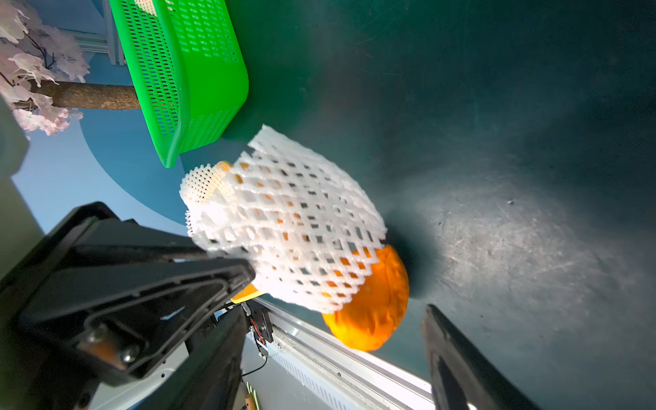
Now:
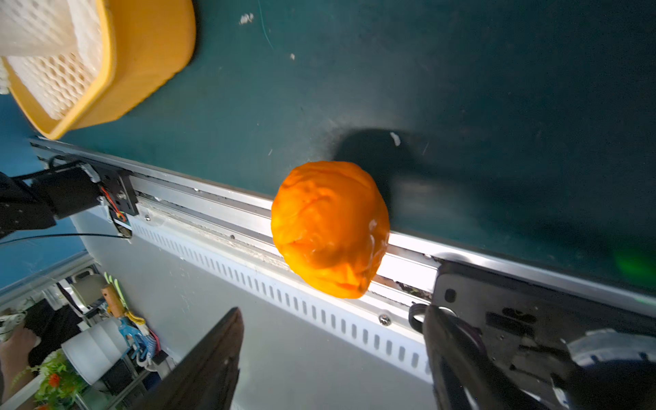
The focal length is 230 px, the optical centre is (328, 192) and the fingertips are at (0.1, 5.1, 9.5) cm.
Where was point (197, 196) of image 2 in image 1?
[313, 337]
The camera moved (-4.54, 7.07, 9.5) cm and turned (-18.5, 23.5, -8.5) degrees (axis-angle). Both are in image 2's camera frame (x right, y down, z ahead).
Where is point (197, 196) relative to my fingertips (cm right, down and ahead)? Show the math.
Match in image 1: (313, 337)
Lens distortion: small, but non-square pixels can throw off triangulation
Depth by eye ≈ 26.5 cm
Right of the camera = (x − centre x) × depth ÷ focal length = (197 − 328) × 26.5 ÷ 230 = -15.1 cm
Down from the camera = (y − centre y) × depth ÷ focal length = (196 − 192) × 26.5 ÷ 230 = 0.5 cm
Offset = (right, down, depth) − fingertips = (-15.1, 0.5, 26.5) − (0.1, 5.1, 9.5) = (-15.2, -4.6, 17.0) cm
Would closing now pinch that exact spot? no
